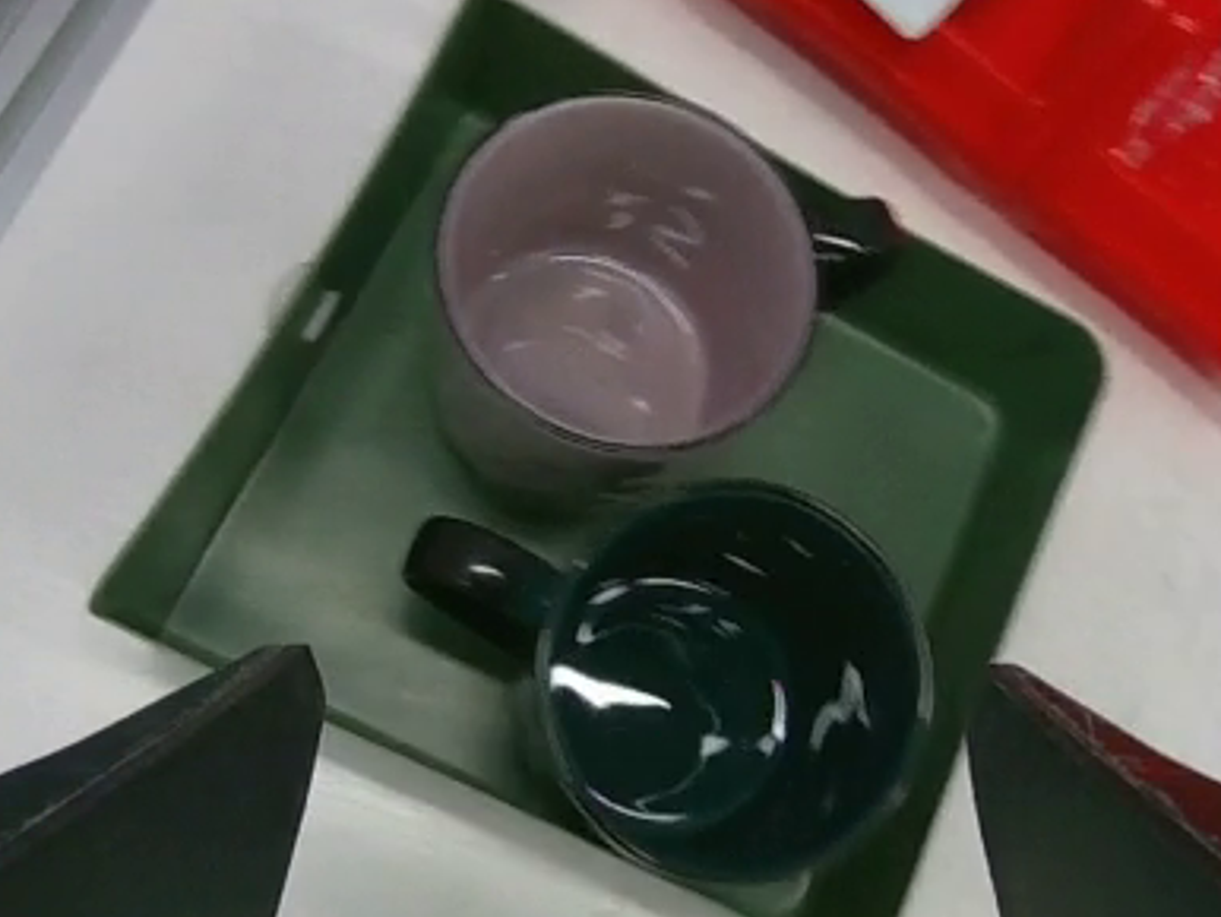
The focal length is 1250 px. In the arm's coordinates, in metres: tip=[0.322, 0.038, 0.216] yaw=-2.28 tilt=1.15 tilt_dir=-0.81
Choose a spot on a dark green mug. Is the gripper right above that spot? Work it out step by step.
Dark green mug: at (725, 700)
Spot straight below the gripper: (495, 784)
Error right in the picture: about 0.062 m
Error up in the picture: about 0.024 m
Picture right, in the arm's axes = (cos(yaw), sin(yaw)) = (cos(-2.28), sin(-2.28)) = (-0.651, -0.759)
Picture up, in the arm's axes = (-sin(yaw), cos(yaw)) = (0.759, -0.651)
Move = error right * picture right + error up * picture up = 0.062 * (-0.651, -0.759) + 0.024 * (0.759, -0.651) = (-0.022, -0.063) m
Goal = tip + move = (0.322, 0.038) + (-0.022, -0.063) = (0.300, -0.025) m
Length of the move = sqrt((-0.022)^2 + (-0.063)^2) = 0.067 m
Lined up (within 0.02 m)? 0.067 >= 0.02, so no
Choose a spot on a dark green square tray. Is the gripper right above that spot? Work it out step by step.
Dark green square tray: at (934, 409)
Spot straight below the gripper: (495, 784)
Error right in the picture: about 0.128 m
Error up in the picture: about 0.118 m
Picture right, in the arm's axes = (cos(yaw), sin(yaw)) = (cos(-2.28), sin(-2.28)) = (-0.651, -0.759)
Picture up, in the arm's axes = (-sin(yaw), cos(yaw)) = (0.759, -0.651)
Move = error right * picture right + error up * picture up = 0.128 * (-0.651, -0.759) + 0.118 * (0.759, -0.651) = (0.006, -0.174) m
Goal = tip + move = (0.322, 0.038) + (0.006, -0.174) = (0.328, -0.136) m
Length of the move = sqrt(0.006^2 + (-0.174)^2) = 0.174 m
Lined up (within 0.02 m)? 0.174 >= 0.02, so no
